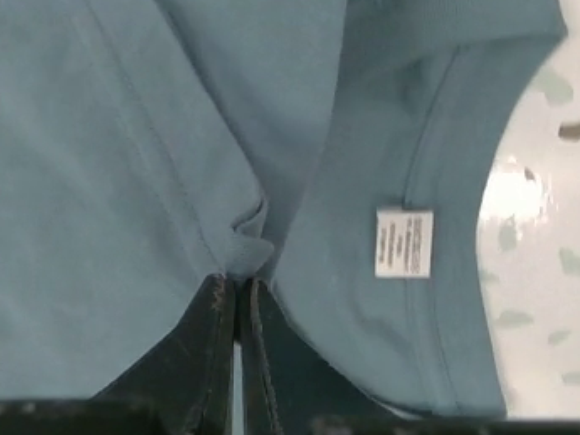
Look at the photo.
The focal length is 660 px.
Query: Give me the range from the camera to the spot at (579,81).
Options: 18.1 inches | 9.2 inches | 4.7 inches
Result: 9.2 inches
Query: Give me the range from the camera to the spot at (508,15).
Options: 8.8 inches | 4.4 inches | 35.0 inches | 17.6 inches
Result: 8.8 inches
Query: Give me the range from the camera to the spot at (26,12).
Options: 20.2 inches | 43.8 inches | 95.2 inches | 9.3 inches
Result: 9.3 inches
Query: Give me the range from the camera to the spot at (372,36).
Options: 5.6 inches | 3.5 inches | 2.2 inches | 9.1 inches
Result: 9.1 inches
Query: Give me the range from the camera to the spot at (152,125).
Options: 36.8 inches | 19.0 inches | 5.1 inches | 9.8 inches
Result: 9.8 inches
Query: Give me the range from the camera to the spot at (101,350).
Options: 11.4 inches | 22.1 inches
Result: 11.4 inches
